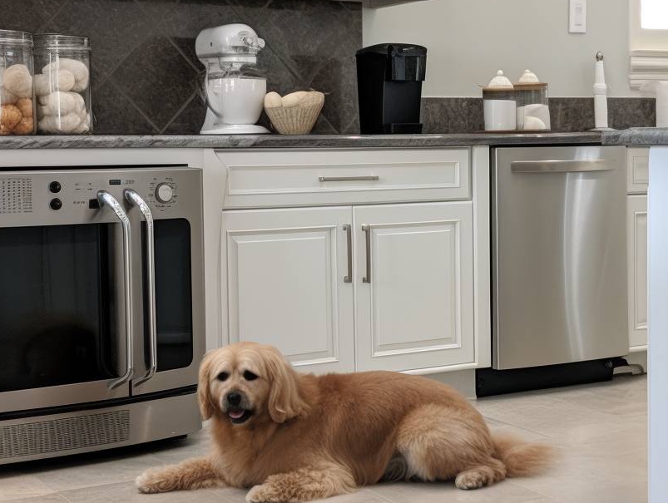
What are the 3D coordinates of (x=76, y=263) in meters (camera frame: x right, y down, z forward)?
(-0.66, 0.03, 3.05)

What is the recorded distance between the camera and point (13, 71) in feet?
11.0

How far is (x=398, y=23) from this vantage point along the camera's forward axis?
166 inches

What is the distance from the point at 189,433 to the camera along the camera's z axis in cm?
327

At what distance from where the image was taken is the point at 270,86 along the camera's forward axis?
158 inches

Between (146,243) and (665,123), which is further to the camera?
(665,123)

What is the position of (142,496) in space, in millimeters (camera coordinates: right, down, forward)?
(-444, 571, 2774)

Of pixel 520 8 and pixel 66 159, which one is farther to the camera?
pixel 520 8

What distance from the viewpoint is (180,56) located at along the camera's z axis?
388 centimetres

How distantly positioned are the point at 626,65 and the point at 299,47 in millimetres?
1434

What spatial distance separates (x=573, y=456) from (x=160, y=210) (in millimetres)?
1257

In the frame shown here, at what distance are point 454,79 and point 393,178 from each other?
33.9 inches

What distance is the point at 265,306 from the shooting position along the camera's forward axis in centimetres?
343

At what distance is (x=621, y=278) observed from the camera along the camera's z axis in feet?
13.1

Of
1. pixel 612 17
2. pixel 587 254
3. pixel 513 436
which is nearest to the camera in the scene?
pixel 513 436

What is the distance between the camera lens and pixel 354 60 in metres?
4.15

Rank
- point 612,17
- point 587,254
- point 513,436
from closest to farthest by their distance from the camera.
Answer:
point 513,436 → point 587,254 → point 612,17

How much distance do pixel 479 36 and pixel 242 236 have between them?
148 cm

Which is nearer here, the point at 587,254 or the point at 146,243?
the point at 146,243

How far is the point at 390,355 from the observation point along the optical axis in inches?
143

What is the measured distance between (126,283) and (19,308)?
269 millimetres

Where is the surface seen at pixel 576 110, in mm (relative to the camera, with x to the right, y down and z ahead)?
(946, -550, 4556)

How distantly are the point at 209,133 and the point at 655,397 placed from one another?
183 cm
